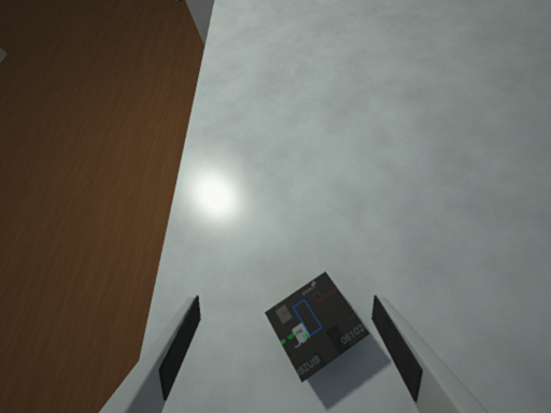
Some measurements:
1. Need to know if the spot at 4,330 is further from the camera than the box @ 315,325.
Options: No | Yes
Yes
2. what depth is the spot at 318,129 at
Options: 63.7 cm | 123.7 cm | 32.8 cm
32.8 cm
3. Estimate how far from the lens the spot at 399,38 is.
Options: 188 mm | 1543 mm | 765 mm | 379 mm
379 mm
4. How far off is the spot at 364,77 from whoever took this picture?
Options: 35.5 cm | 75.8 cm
35.5 cm
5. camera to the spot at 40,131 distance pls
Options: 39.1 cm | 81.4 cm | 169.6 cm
169.6 cm
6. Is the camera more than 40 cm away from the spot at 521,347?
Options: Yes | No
No
